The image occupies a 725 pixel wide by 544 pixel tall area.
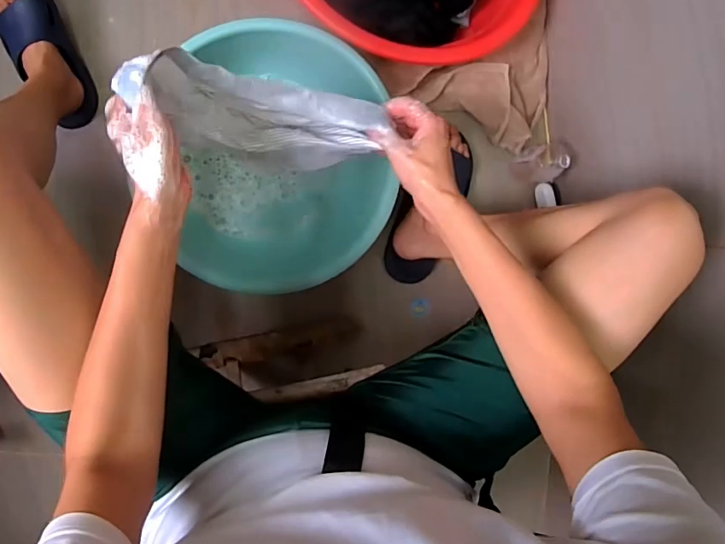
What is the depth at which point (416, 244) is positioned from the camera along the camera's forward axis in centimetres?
83.1

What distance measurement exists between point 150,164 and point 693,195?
653mm

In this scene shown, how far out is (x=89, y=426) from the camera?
0.343 meters

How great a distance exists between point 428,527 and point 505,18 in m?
0.738

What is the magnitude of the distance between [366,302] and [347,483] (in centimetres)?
46.7

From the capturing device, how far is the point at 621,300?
433mm

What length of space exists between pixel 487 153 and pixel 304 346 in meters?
0.445

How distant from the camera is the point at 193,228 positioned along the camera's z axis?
2.310 ft

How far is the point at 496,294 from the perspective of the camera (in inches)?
18.06

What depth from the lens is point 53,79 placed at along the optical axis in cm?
56.9

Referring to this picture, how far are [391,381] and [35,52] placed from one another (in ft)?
2.057

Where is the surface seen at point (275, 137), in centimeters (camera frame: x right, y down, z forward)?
(-9.2, -14.3, 54.3)

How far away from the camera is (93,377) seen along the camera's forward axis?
360 mm

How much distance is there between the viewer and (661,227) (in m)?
0.414

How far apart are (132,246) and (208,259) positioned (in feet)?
1.004

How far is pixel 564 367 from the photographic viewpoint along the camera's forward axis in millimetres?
409

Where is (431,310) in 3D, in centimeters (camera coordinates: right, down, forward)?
(11.9, 6.9, 90.6)

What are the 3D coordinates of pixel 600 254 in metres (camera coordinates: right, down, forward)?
(0.227, -0.008, 0.466)
